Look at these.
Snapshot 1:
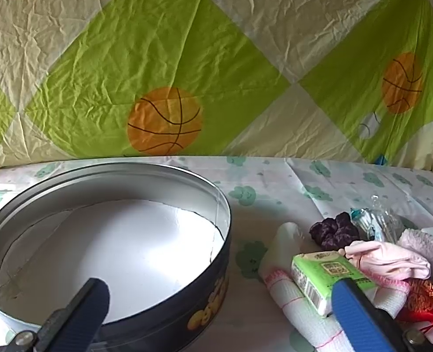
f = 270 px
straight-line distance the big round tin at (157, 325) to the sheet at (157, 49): 43cm
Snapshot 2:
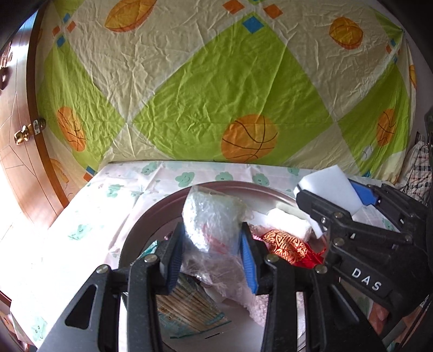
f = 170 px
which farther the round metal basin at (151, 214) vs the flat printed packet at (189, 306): The round metal basin
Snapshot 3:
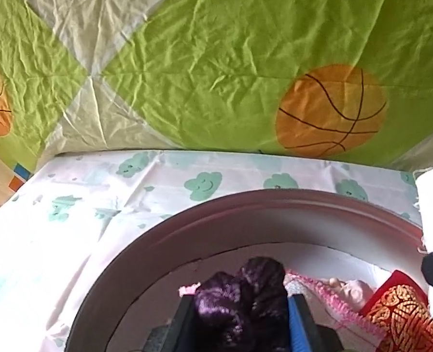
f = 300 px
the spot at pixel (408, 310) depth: 14cm
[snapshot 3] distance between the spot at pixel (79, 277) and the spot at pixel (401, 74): 42cm
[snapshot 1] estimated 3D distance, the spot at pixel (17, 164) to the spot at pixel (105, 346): 56cm
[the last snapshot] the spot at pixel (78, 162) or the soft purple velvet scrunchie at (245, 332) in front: The soft purple velvet scrunchie at (245, 332)
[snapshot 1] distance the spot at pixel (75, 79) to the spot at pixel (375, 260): 55cm
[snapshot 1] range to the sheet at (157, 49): 43cm
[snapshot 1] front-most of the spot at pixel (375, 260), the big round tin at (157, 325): The big round tin at (157, 325)
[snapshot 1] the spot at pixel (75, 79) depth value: 44cm
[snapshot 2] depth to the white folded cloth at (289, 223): 22cm
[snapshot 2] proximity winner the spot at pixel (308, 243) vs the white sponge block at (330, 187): The white sponge block at (330, 187)
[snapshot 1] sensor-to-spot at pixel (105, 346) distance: 14cm
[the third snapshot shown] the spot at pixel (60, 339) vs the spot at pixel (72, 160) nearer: The spot at pixel (60, 339)
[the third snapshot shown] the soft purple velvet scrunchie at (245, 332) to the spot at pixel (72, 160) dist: 44cm
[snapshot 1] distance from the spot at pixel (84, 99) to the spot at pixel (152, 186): 25cm
